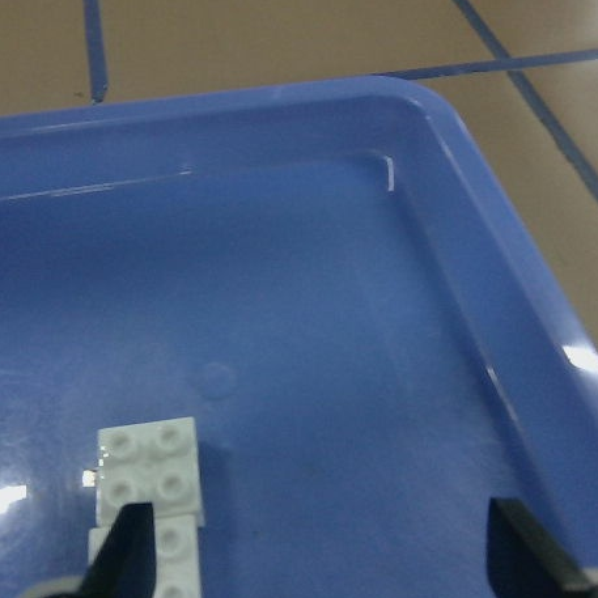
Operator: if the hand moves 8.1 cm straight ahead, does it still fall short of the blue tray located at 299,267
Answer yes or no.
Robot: Yes
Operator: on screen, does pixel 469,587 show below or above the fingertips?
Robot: Below
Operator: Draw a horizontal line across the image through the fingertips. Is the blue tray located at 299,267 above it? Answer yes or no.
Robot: Yes
